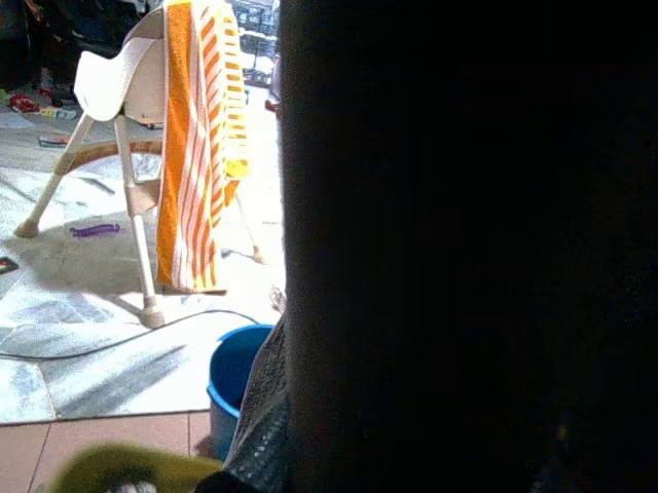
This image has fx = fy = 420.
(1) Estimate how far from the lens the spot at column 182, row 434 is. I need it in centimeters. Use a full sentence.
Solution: The distance from the camera to the spot at column 182, row 434 is 90.1 centimeters.
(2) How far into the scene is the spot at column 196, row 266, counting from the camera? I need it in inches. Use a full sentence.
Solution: Along the camera's viewing axis, the spot at column 196, row 266 is 50.2 inches out.
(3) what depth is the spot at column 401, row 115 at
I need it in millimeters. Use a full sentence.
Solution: In this image, the depth of the spot at column 401, row 115 is roughly 50 millimeters.
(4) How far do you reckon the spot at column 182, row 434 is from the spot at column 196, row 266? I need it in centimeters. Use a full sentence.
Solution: Taking depth into account, the spot at column 182, row 434 and the spot at column 196, row 266 are 51.3 centimeters apart.
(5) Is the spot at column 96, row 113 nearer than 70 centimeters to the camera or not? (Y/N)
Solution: N
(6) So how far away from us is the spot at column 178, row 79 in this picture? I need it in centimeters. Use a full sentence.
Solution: Looking through the camera, the spot at column 178, row 79 is about 103.8 centimeters away.
